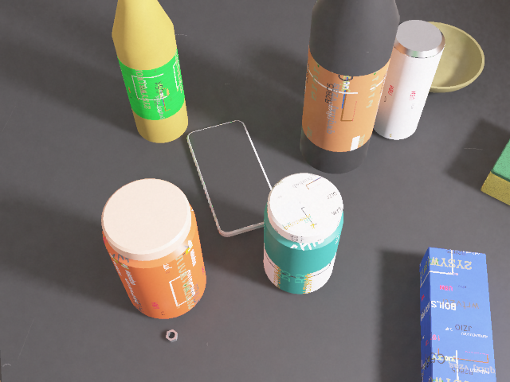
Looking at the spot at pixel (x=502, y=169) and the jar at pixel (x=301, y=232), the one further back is the spot at pixel (x=502, y=169).
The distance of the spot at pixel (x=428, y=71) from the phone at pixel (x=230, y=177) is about 229 millimeters.
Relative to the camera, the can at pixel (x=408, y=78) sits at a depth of 587 millimeters.
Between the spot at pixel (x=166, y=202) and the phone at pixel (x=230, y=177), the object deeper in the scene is the phone at pixel (x=230, y=177).
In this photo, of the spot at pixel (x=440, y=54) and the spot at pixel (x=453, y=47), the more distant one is the spot at pixel (x=453, y=47).
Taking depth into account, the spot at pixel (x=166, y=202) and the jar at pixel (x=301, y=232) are 111 millimeters apart.
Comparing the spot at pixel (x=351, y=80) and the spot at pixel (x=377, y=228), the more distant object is the spot at pixel (x=377, y=228).
